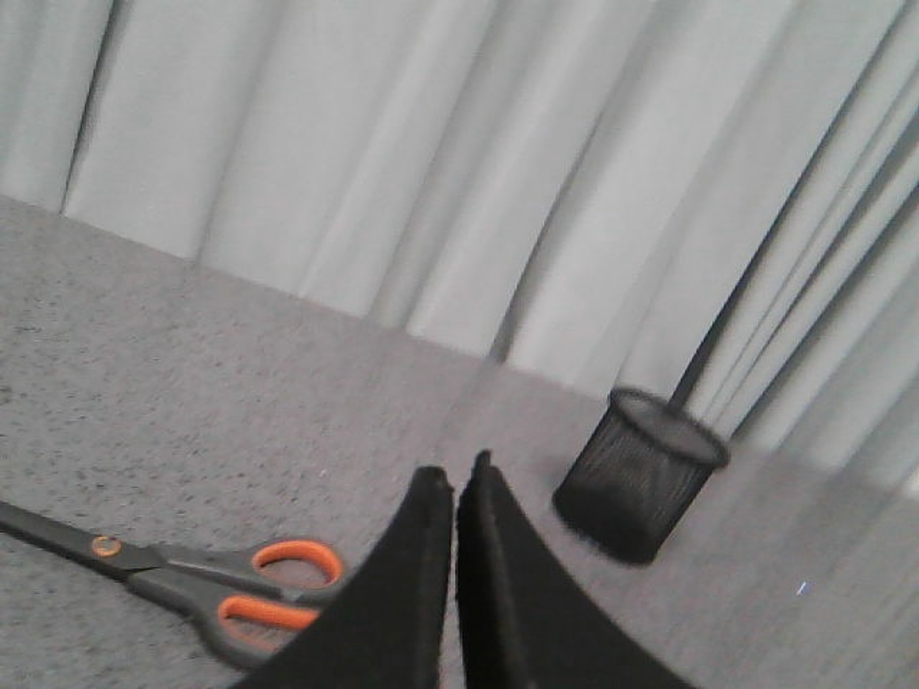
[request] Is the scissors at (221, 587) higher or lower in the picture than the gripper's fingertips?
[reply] Lower.
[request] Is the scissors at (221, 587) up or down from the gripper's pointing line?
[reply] Down.
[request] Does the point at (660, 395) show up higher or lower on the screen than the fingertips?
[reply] Higher.
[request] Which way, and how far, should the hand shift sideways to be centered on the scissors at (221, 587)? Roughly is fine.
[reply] 10 cm left.
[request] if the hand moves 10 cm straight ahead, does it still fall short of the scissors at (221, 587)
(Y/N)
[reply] Y.
